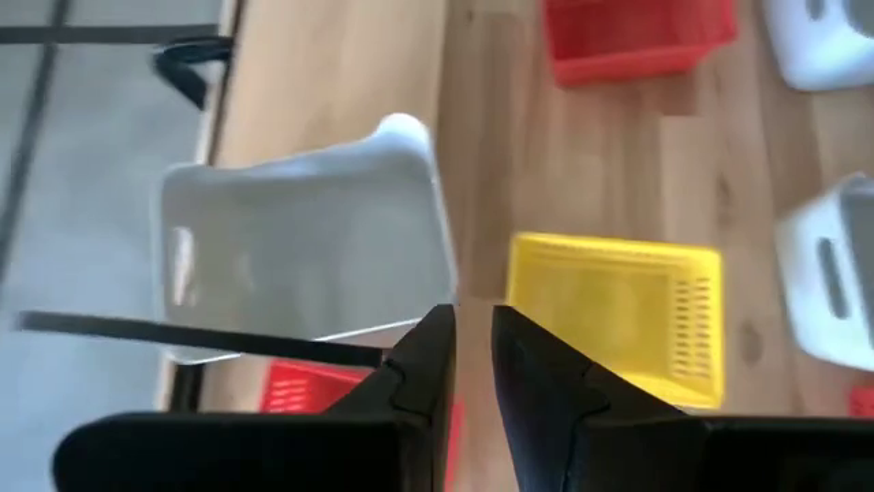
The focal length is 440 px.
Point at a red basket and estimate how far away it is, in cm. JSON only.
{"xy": [617, 38], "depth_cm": 42.4}
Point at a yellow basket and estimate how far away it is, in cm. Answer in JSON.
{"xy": [623, 295], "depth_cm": 37.6}
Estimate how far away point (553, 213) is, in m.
0.397
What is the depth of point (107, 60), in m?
1.551
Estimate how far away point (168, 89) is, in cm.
148.8
